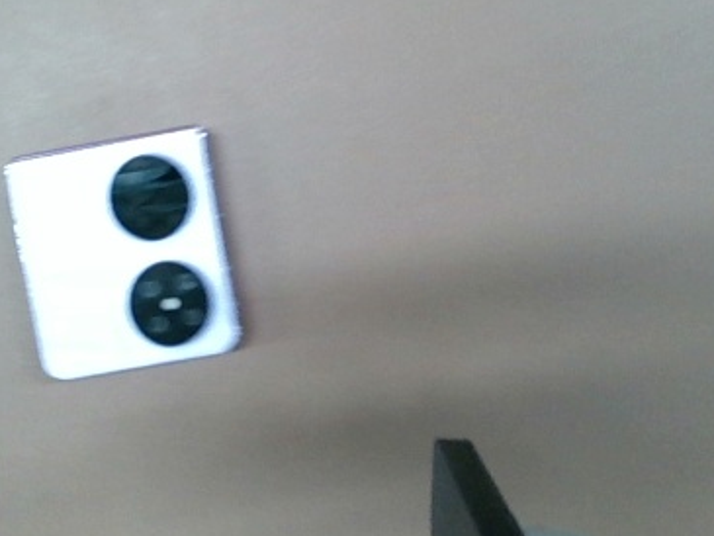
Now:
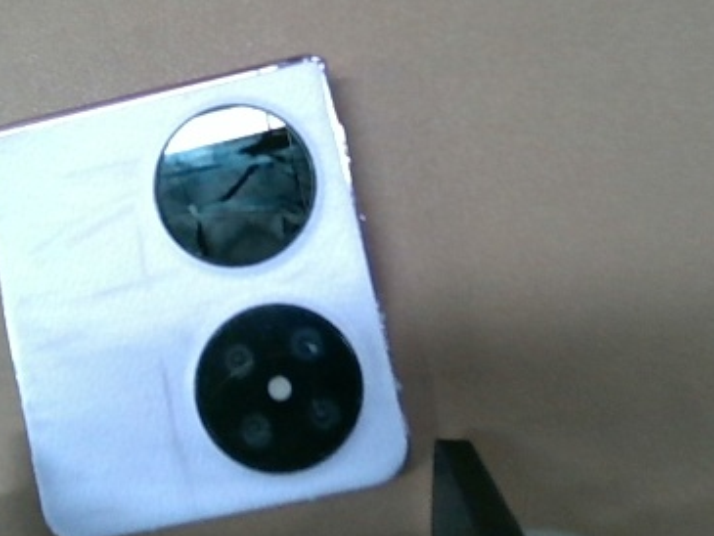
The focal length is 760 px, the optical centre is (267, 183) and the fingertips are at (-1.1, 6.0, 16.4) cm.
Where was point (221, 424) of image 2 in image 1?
[141, 320]
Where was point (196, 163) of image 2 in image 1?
[131, 184]
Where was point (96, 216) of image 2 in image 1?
[77, 210]
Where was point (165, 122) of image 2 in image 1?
[114, 162]
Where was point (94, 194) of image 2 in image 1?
[76, 198]
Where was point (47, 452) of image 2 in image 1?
[49, 334]
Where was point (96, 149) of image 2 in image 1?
[76, 174]
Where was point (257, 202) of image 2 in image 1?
[162, 207]
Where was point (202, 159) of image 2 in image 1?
[134, 182]
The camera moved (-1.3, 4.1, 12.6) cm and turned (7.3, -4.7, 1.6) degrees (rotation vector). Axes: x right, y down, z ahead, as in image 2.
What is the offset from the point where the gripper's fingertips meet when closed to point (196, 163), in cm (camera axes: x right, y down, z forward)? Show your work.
In image 1: (131, 184)
Lens distortion: small
Corrected for the turn = (131, 184) rotated by (-7.3, 4.7, -1.6) degrees = (195, 284)
Disparity in y = 284 - 163 = 121 px
Pixels from centre = 284 - 183 = 101 px
Depth = (focal length * move down - pixels from centre * move ahead) / disparity = (760 * 4.1 - 101 * 12.6) / 121 = (3116 - 1272.6) / 121 = 1843.4 / 121 = 15.2 cm
Right of the camera = (x - centre x) * depth / focal length = (196 - 267) * 15.2 / 760 = -1.4 cm
Down from the camera = (y - centre y) * depth / focal length = (163 - 183) * 15.2 / 760 = -0.4 cm
From the fingertips = (right, down, depth) - fingertips = (-1.4, -0.4, 15.2) - (-1.1, 6.0, 16.4) = (-0.3, -6.4, -1.2) cm
Between the fingers? no
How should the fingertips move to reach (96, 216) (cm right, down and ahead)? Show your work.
In image 1: (77, 210)
Lens distortion: small
Corrected for the turn = (77, 210) rotated by (-7.3, 4.7, -1.6) degrees = (142, 311)
Disparity in y = 311 - 216 = 95 px
Pixels from centre = 311 - 183 = 128 px
Depth = (focal length * move down - pixels from centre * move ahead) / disparity = (760 * 4.1 - 128 * 12.6) / 95 = (3116 - 1612.8) / 95 = 1503.2 / 95 = 15.8 cm
Right of the camera = (x - centre x) * depth / focal length = (96 - 267) * 15.8 / 760 = -3.6 cm
Down from the camera = (y - centre y) * depth / focal length = (216 - 183) * 15.8 / 760 = 0.7 cm
From the fingertips = (right, down, depth) - fingertips = (-3.6, 0.7, 15.8) - (-1.1, 6.0, 16.4) = (-2.5, -5.3, -0.6) cm
Between the fingers? no
